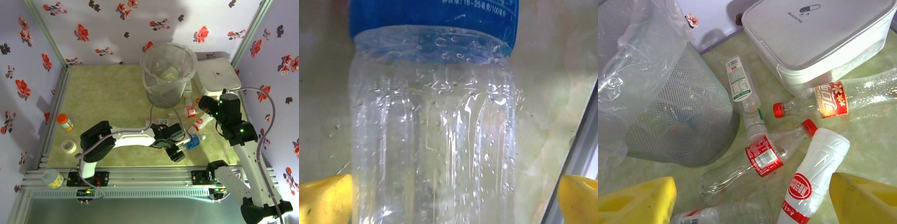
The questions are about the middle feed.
50 millimetres — is the blue-labelled bottle @ (x=434, y=137) closer than that to the camera? Yes or no? Answer: no
So how far away from us is the spot at pixel (x=522, y=148) in this picture (mm)? Answer: 134 millimetres
Tell me how far into the scene the spot at pixel (x=470, y=20) sits, measured from the camera. Use mm. Answer: 66 millimetres
The spot at pixel (x=310, y=215) vs the spot at pixel (x=465, y=220): is the first one nearer the camera? Yes or no? Answer: yes
Range to the spot at pixel (x=463, y=177) (mm)? Answer: 122 millimetres
For this image, is the spot at pixel (x=516, y=63) less than 200 millimetres away from the camera? Yes or no? Answer: yes
